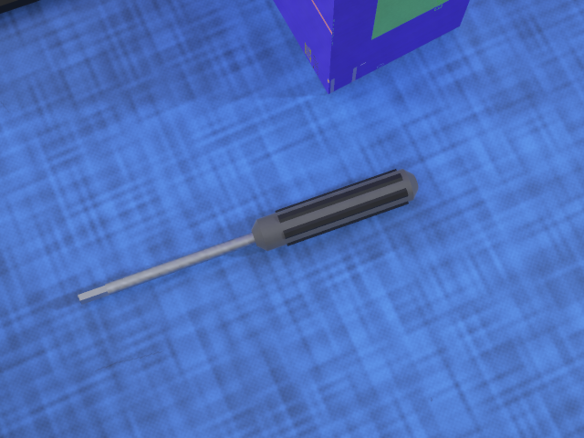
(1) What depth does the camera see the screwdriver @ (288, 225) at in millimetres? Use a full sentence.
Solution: The depth of the screwdriver @ (288, 225) is 295 mm.
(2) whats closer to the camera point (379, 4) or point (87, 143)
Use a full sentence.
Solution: Of point (87, 143) and point (379, 4), the one nearer the lens is point (379, 4).
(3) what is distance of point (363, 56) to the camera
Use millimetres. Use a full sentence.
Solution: The camera sees point (363, 56) at a depth of 300 mm.
